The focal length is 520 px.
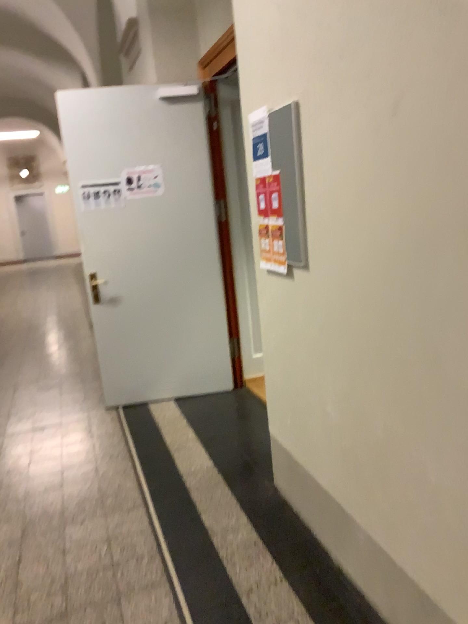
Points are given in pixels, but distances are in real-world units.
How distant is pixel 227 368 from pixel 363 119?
291cm

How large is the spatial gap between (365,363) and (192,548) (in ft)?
3.96

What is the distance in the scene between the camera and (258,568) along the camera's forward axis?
2.13m

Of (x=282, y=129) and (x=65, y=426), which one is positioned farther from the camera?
(x=65, y=426)

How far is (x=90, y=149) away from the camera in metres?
3.73

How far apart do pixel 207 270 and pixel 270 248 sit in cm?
168

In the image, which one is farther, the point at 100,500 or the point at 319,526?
the point at 100,500

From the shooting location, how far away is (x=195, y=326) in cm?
409

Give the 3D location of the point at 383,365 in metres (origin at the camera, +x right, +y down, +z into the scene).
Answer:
(0.47, 0.19, 1.63)

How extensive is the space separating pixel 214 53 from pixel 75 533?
120 inches

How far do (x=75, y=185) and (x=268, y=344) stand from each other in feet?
6.67

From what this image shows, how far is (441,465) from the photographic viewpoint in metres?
1.43

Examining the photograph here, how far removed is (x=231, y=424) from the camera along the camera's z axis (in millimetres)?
3541

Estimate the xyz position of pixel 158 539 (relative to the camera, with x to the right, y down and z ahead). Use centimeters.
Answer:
(-34, 106, 238)

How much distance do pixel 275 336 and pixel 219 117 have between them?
82.2 inches

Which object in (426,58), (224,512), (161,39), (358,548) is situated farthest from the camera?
(161,39)

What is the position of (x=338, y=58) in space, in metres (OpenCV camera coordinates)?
(0.32, -0.75, 1.60)

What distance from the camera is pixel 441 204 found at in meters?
1.26

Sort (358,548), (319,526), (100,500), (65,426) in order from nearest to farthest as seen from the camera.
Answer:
(358,548), (319,526), (100,500), (65,426)

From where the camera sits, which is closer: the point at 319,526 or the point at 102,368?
the point at 319,526

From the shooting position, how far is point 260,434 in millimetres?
3299

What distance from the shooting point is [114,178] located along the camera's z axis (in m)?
3.79

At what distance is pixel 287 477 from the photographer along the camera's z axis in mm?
2537
